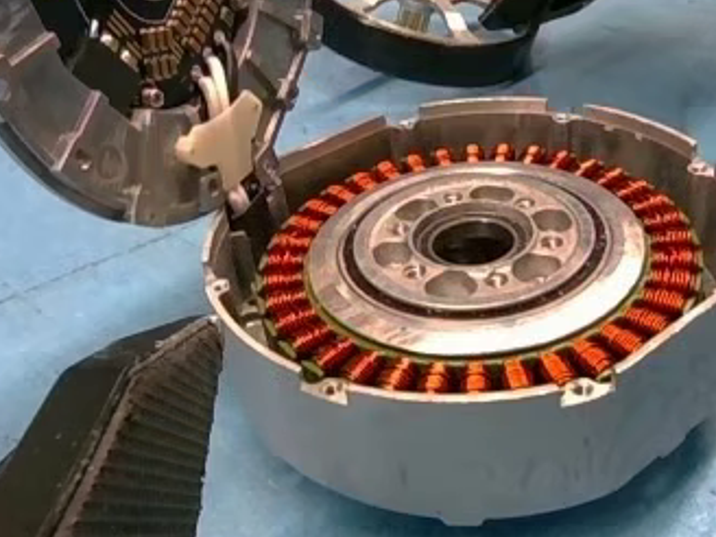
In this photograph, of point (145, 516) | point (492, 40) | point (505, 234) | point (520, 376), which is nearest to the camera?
point (145, 516)

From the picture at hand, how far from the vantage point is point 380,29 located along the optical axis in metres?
0.246

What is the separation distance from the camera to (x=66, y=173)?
122mm

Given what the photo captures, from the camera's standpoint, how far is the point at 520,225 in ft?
0.499

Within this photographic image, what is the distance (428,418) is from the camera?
11.2 cm

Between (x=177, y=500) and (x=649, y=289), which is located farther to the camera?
(x=649, y=289)

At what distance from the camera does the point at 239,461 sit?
14.2 cm

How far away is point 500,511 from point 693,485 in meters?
0.032

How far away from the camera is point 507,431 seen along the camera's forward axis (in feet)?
0.366

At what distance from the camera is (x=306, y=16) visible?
0.173 m

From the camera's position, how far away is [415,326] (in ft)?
0.435

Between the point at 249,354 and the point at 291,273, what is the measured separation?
1.01 inches

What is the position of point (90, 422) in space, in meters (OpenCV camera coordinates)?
(-0.023, 0.013, 0.076)

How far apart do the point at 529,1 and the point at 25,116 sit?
0.561 ft

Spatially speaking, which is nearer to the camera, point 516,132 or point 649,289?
point 649,289

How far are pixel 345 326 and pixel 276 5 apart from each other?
70 mm

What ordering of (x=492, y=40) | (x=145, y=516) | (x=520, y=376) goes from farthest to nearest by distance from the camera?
(x=492, y=40)
(x=520, y=376)
(x=145, y=516)

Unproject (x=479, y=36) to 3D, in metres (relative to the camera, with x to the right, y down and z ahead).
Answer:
(0.036, -0.069, 0.252)

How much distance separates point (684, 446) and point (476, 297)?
4.0 cm

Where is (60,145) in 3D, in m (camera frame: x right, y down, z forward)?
(-0.042, -0.017, 0.122)

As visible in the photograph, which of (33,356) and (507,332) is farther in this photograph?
(33,356)

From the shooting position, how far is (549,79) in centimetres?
24.6

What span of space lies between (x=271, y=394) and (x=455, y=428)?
28mm
